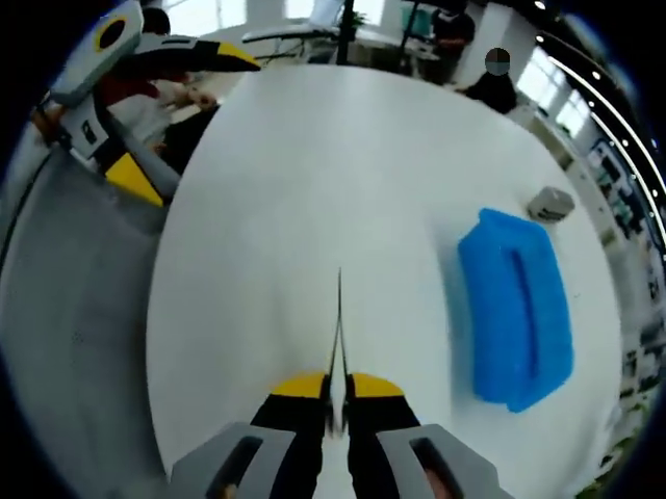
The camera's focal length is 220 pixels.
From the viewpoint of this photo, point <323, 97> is 30.3 centimeters away.
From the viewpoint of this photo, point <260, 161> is 21.6 centimeters away.
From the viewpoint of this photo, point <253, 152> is 22.2 centimeters away.
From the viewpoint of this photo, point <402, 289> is 17.4 centimeters away.
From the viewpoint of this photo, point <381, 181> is 22.2 centimeters away.
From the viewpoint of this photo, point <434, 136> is 28.8 centimeters away.
